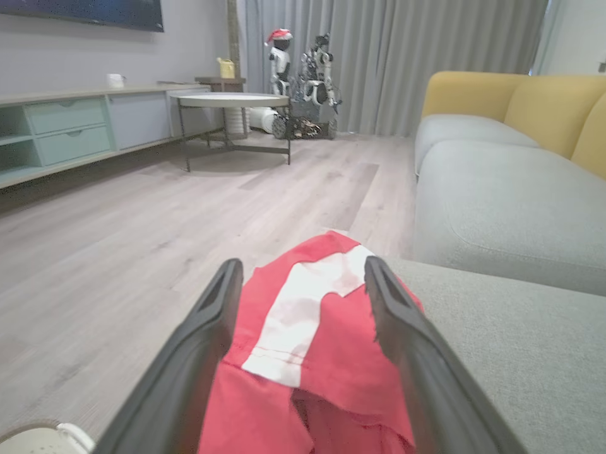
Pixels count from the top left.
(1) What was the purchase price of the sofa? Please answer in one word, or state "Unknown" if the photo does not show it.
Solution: Unknown
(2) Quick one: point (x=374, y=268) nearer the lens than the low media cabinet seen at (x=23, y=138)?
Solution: Yes
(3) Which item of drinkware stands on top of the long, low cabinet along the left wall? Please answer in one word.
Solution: Mug
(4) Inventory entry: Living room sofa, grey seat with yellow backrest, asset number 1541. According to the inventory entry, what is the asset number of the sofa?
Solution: Asset number 1541
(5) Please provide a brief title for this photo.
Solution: Robot Gripper in a Living Room
